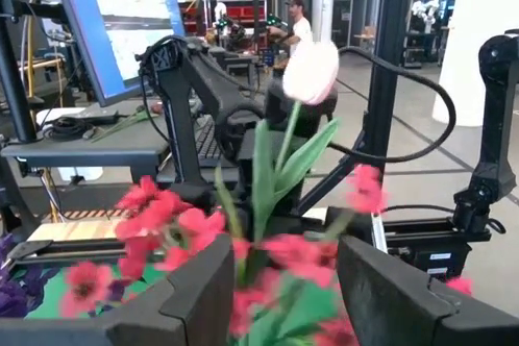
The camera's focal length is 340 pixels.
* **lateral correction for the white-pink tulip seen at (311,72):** Right 35 mm.
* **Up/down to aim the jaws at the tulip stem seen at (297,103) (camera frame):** Up.
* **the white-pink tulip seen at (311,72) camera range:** 289 mm.
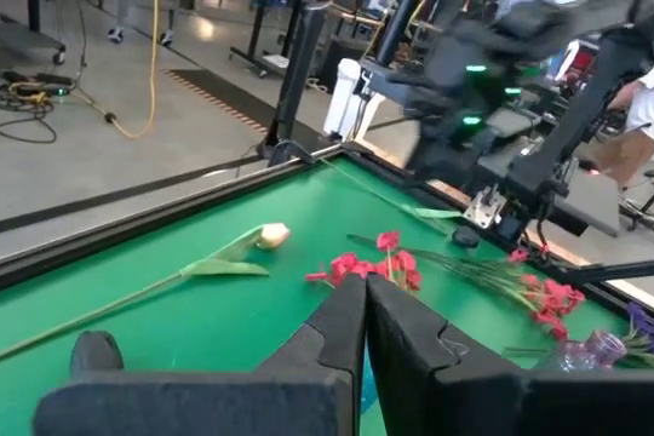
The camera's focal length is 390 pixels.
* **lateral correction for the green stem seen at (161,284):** Left 184 mm.
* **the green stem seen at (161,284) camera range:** 400 mm.
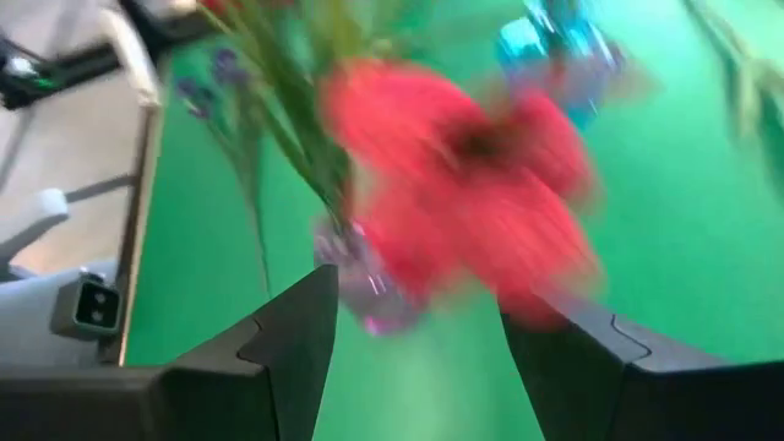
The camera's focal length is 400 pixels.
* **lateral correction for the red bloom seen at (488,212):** Right 8 mm.
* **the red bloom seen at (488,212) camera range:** 75 mm.
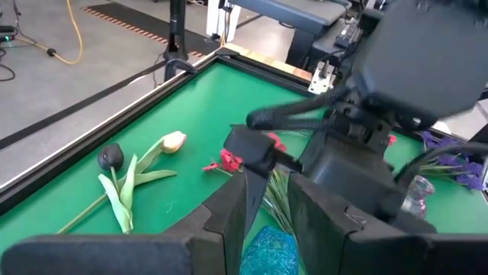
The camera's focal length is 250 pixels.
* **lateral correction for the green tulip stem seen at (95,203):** Left 213 mm.
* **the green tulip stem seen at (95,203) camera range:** 328 mm.
